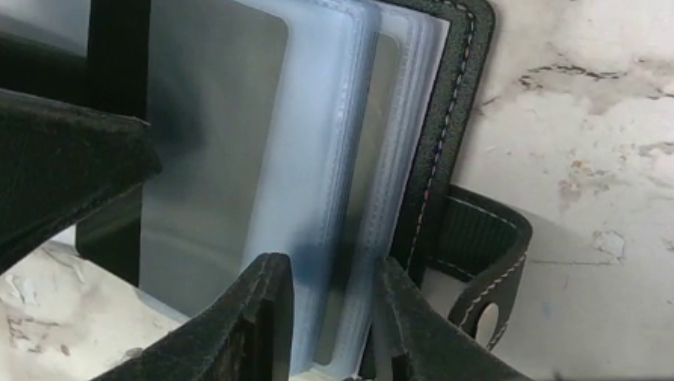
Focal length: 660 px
**Estimate how far from the lens point [502, 138] is.
A: 13.9 centimeters
B: 8.3 centimeters**
A

**Is point [555, 295] out past 9 centimeters from the camera?
A: No
B: Yes**
B

**Let me know the depth of point [32, 47].
A: 6.2 centimeters
B: 9.9 centimeters
C: 25.2 centimeters
D: 15.8 centimeters**
D

**the depth at point [590, 286]?
A: 64.4 centimeters
B: 23.4 centimeters
C: 14.1 centimeters
D: 38.8 centimeters**
C

**Depth estimate for point [139, 127], please.
A: 28.8 centimeters
B: 14.5 centimeters
C: 7.3 centimeters**
B

